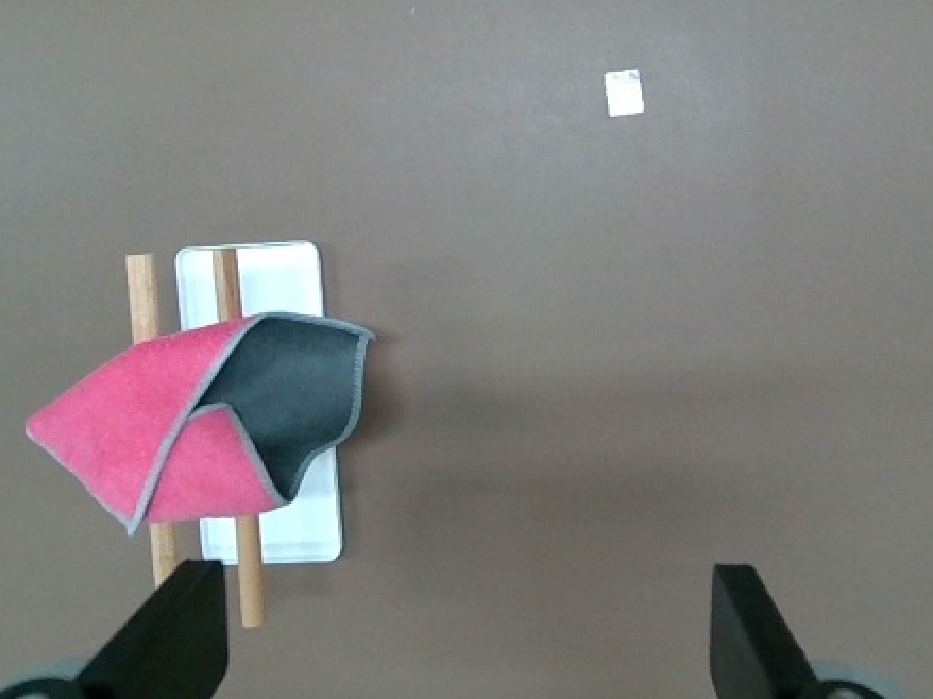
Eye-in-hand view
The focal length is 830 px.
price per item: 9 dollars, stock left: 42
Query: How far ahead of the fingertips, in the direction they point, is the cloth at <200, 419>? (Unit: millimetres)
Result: About 309 millimeters along the axis.
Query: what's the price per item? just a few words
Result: 9 dollars
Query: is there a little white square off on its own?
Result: yes, toward the upper right
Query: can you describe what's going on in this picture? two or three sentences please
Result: a pink and dark grey cloth is draped over two wooden rods and a white rectangular tray-like object on a plain brownish surface. a small white square sits by itself toward the upper right. two black gripper fingers poke in from the bottom corners.
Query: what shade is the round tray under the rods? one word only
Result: rectangular
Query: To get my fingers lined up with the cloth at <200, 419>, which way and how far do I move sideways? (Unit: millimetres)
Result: 179 millimeters left to line up with the cloth at <200, 419>.
